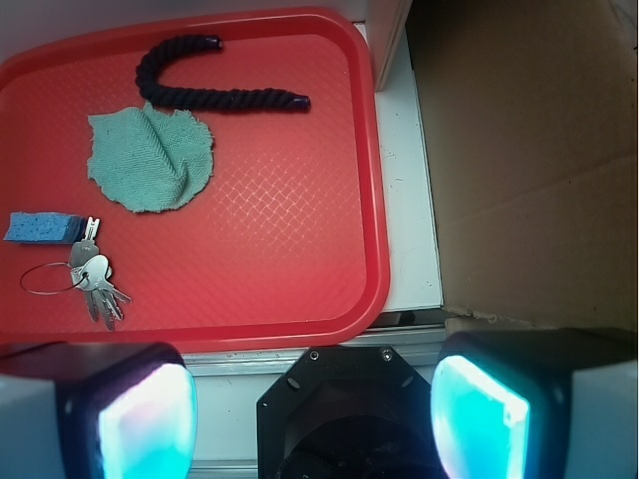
Depth to the keys, please. (in meters) Round it. Reply in plain English. Not visible? Then just say "NOT_FOUND".
=> The camera is 0.28 metres from the keys.
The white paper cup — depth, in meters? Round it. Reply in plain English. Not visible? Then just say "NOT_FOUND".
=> NOT_FOUND
